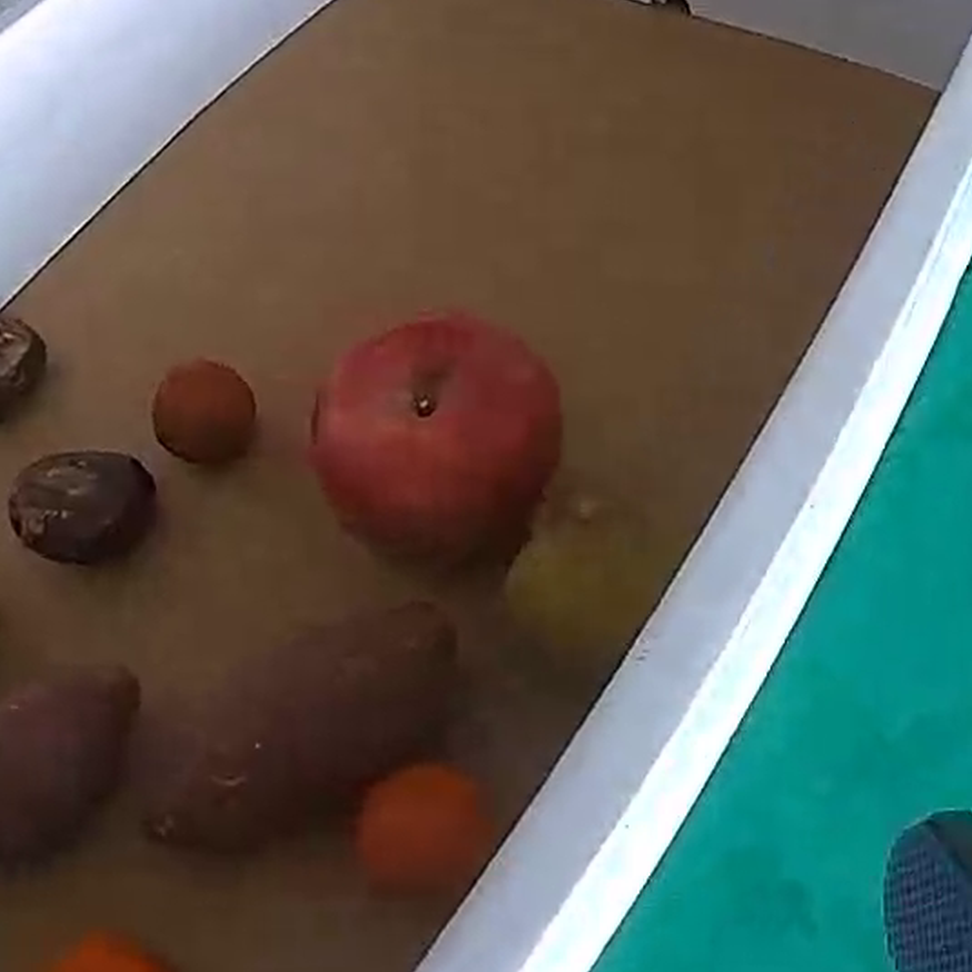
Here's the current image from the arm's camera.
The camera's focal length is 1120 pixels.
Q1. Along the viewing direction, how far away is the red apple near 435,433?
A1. Maybe 28.1 cm.

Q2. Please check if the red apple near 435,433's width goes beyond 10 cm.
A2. nope

